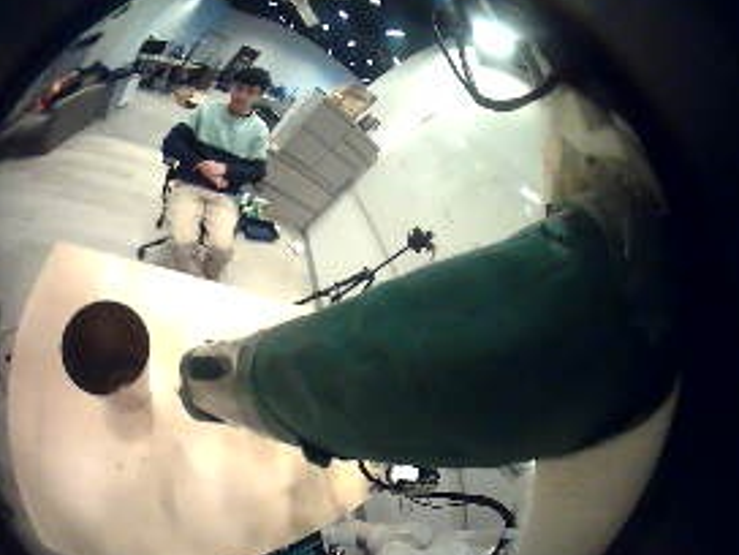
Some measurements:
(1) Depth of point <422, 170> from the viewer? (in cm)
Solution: 169.7 cm
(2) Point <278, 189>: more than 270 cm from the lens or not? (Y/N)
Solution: N
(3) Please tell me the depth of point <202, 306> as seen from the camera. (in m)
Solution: 0.416 m
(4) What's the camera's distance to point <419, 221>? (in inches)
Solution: 61.9 in
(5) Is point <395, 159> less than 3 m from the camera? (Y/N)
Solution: Y
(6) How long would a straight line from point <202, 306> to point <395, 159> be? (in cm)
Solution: 207.4 cm
